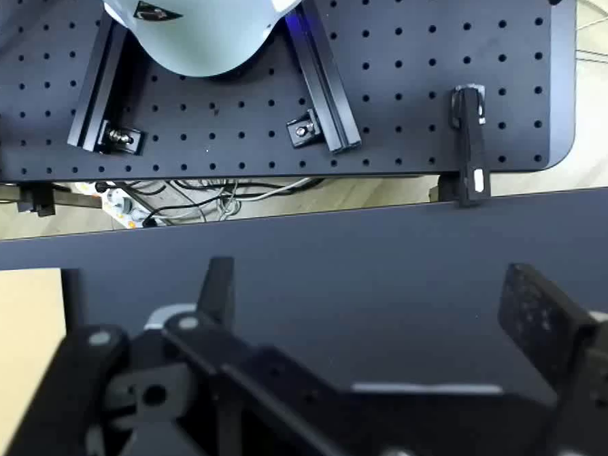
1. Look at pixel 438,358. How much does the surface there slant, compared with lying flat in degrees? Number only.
0
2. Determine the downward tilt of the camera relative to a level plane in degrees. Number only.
82
